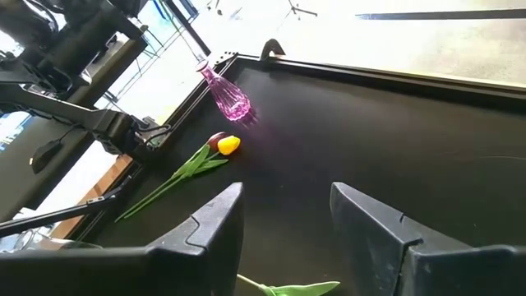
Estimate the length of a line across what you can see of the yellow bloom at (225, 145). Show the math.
Physical span ~ 4.8 cm
Opposite edges: (218, 150), (239, 139)
Span in pixels = sqrt((239 - 218)**2 + (150 - 139)**2) = 24 px
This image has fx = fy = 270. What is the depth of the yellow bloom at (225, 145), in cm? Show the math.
Depth = focal length * physical span / span in pixels = 270 * 4.8 / 24 = 54.0 cm
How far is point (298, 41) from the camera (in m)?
2.34
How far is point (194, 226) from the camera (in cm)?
6.7
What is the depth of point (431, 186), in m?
0.35
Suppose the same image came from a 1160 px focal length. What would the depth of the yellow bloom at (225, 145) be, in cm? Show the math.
Depth = focal length * physical span / span in pixels = 1160 * 4.8 / 24 = 232.0 cm
